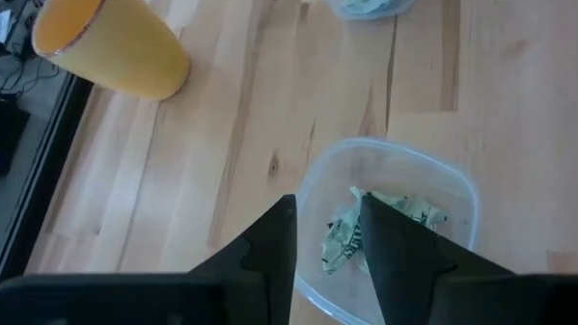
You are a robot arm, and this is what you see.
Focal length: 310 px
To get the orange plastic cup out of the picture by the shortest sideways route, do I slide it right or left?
left
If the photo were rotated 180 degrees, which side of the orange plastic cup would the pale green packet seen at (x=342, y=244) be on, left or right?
left
